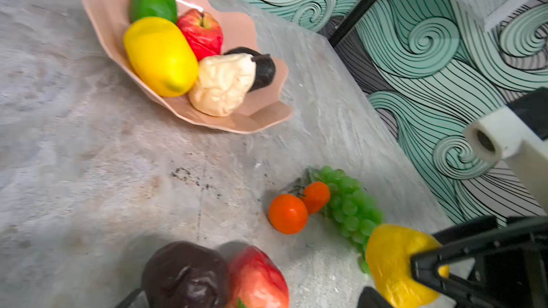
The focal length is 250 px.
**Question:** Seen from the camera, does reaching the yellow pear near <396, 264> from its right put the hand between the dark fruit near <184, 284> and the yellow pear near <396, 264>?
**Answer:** no

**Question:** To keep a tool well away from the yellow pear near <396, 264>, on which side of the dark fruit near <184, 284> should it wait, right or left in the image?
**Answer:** left

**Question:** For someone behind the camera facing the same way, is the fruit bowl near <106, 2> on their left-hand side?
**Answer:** yes

